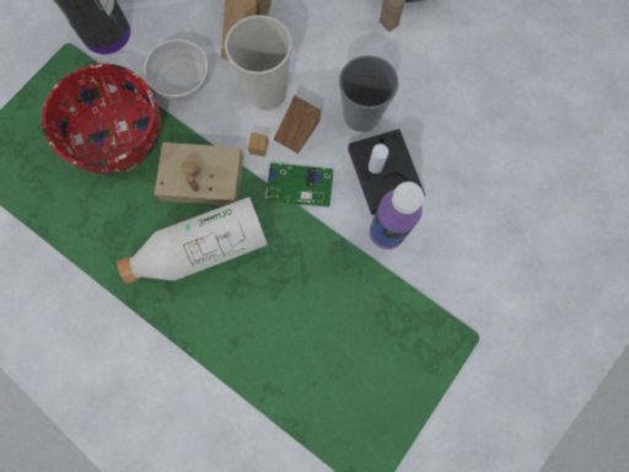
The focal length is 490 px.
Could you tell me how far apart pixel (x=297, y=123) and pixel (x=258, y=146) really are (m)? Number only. 0.062
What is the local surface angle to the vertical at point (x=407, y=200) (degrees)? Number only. 89
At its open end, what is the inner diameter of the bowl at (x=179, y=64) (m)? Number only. 0.081
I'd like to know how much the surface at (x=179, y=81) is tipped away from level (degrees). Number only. 0
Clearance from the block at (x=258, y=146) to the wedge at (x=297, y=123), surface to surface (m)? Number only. 0.007
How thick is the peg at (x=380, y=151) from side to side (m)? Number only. 0.019
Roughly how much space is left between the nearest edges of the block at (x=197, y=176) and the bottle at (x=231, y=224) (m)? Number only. 0.007
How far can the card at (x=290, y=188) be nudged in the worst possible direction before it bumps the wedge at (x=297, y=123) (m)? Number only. 0.017
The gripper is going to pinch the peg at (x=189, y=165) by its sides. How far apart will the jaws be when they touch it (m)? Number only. 0.020
